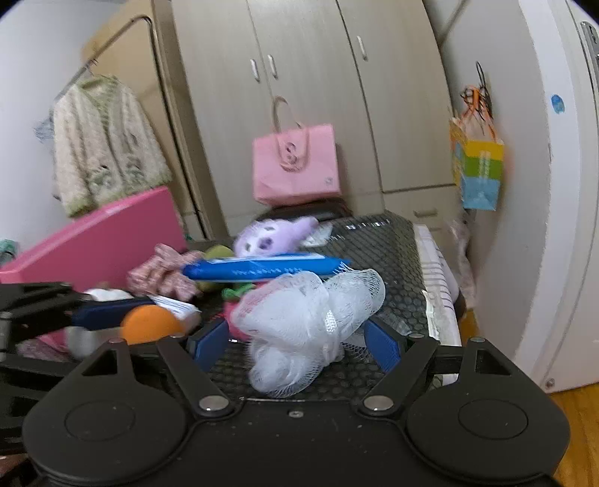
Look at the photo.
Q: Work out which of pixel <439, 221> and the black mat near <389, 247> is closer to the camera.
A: The black mat near <389, 247> is closest.
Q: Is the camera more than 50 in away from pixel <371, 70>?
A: no
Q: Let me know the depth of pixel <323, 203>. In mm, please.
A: Approximately 973 mm.
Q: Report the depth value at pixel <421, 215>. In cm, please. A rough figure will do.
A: 106 cm.
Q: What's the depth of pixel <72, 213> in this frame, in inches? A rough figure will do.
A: I'd say 33 in.
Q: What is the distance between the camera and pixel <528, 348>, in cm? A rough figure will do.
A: Maybe 52 cm.
